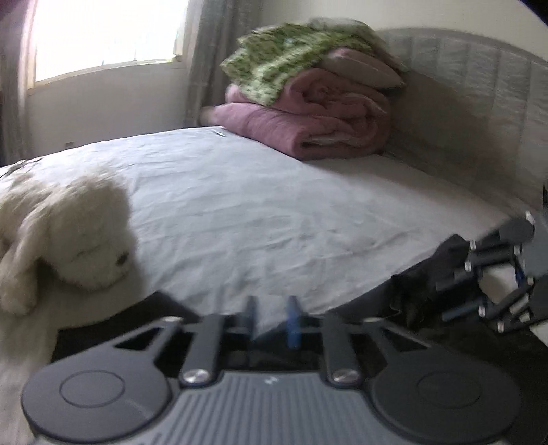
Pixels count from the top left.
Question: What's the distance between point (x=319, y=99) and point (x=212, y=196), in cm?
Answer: Around 53.0 cm.

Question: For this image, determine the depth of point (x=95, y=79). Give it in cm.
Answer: Around 138.2 cm.

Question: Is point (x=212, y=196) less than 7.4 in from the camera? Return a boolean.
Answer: False

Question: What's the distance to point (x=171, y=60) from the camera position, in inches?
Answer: Around 65.3 in.

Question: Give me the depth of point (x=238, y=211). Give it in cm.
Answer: Around 41.9 cm.

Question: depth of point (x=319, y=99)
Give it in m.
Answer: Around 0.730 m.

